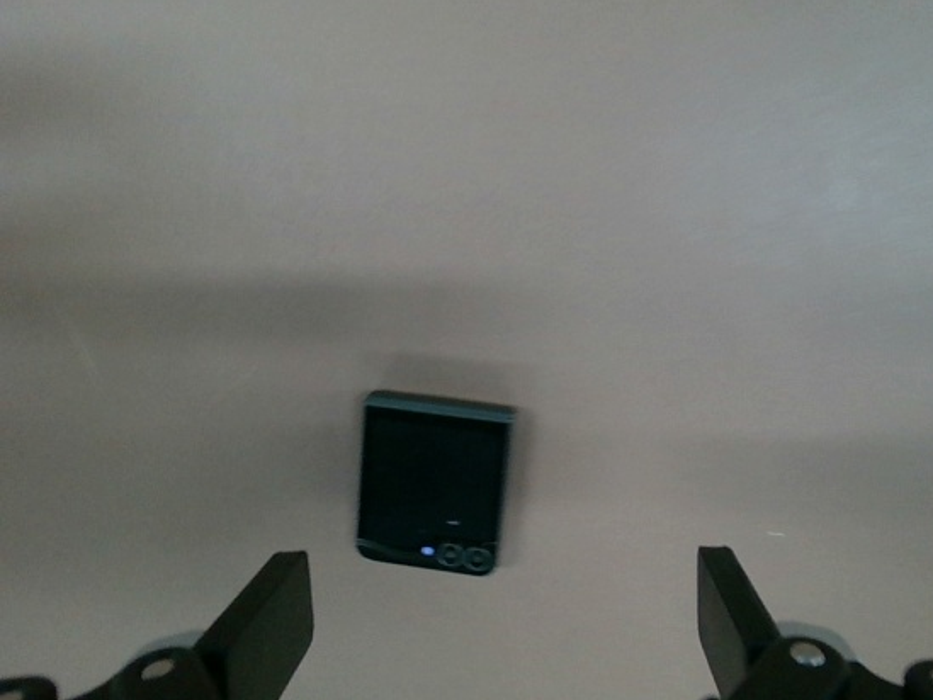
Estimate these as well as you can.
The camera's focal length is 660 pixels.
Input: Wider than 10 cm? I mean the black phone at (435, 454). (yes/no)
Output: No
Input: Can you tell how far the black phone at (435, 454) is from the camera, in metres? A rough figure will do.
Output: It's roughly 0.31 m from the lens.
